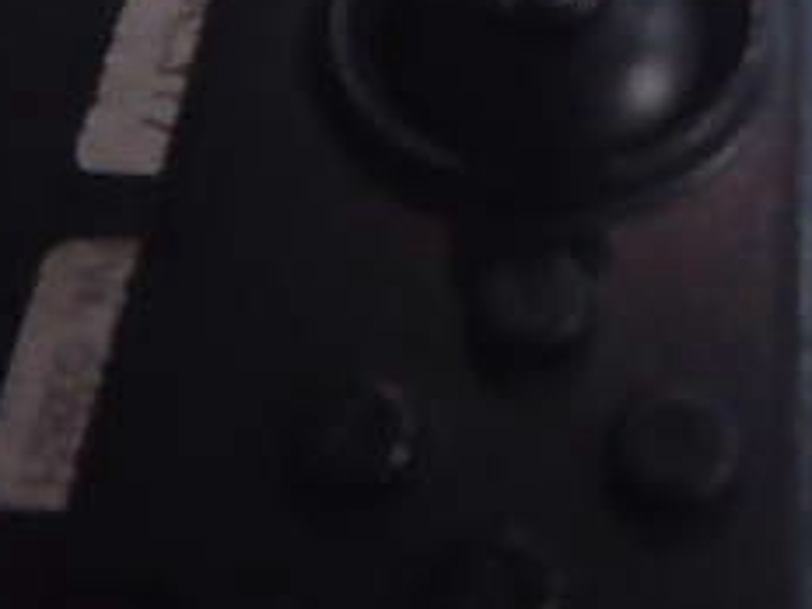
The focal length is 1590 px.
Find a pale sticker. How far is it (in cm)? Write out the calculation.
Pixel: (33, 456)
Endpoints: (18, 508), (92, 238)
Apparent size = √((92 - 18)² + (508 - 238)²) = 280 px
True size ≈ 1.9 cm
Depth = focal length · true size / apparent size = 1590 · 1.9 / 280 = 10.8 cm
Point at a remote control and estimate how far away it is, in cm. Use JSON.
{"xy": [180, 288], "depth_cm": 9.7}
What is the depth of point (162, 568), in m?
0.09
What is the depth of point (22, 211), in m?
0.11
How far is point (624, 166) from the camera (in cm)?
9.8
